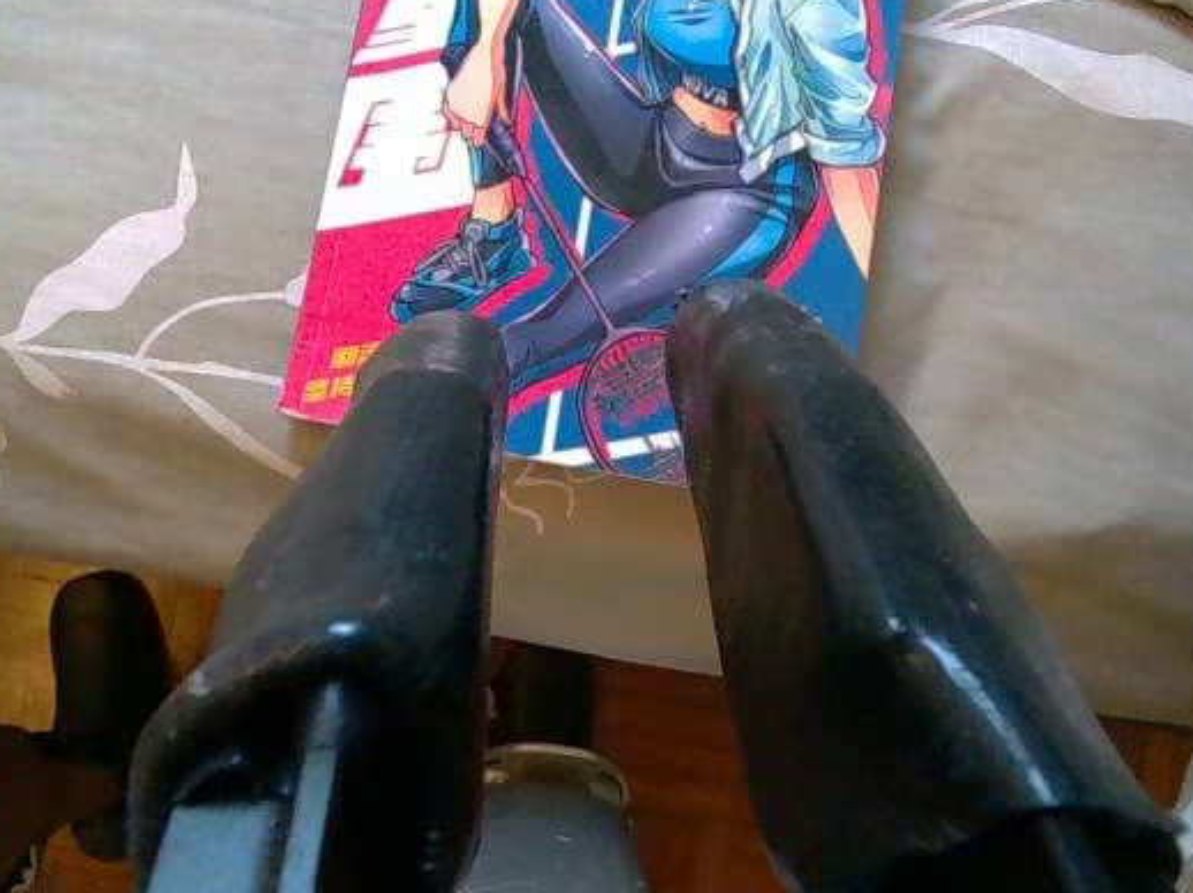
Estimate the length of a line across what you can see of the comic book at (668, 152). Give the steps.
Actual span: about 14.4 cm
Edge pixels: (342, 102), (879, 185)
Span in pixels = sqrt((879 - 342)^2 + (185 - 102)^2) = 543 px
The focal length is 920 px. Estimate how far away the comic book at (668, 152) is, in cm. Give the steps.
Depth = focal length * actual span / span in pixels = 920 * 14.4 / 543 = 24.4 cm
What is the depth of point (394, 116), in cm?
24.8
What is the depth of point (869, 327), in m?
0.249
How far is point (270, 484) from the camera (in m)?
0.260
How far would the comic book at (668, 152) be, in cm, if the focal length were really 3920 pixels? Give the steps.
Depth = focal length * actual span / span in pixels = 3920 * 14.4 / 543 = 104.0 cm
